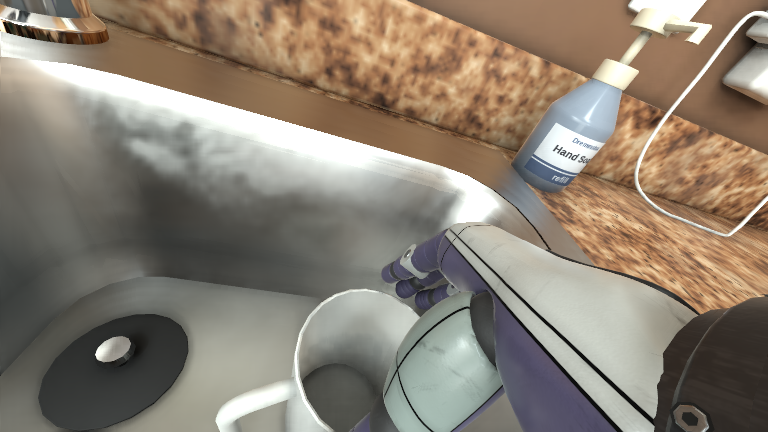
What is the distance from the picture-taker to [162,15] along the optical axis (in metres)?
0.244

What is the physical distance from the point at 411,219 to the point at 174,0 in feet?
0.931

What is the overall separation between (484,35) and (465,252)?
263 millimetres

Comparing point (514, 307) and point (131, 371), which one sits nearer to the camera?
point (514, 307)

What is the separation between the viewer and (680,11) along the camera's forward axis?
0.901ft

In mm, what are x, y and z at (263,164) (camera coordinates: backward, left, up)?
(-214, 94, 40)

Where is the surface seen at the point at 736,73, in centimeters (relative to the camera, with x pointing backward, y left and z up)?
(-30.9, -39.9, 16.1)

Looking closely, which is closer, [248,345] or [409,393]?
[409,393]

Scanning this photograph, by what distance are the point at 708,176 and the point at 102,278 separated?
734 mm

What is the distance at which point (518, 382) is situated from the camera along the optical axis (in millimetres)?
59

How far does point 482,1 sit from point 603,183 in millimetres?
286

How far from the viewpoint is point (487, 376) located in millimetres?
71

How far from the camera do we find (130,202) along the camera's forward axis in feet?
0.736

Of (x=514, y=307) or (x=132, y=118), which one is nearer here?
(x=514, y=307)

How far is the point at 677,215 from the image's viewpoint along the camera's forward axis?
1.224 feet

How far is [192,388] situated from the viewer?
0.687 ft

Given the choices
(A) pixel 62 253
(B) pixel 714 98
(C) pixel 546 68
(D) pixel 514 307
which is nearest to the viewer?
(D) pixel 514 307

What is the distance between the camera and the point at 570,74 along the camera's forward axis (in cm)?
29.4

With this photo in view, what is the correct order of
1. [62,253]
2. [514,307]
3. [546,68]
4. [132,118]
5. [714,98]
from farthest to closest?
[714,98], [546,68], [62,253], [132,118], [514,307]

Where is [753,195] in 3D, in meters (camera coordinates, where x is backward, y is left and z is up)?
(-0.419, -0.567, 0.031)

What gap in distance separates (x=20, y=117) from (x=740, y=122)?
2.370 feet

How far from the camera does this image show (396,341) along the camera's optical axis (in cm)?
21.2
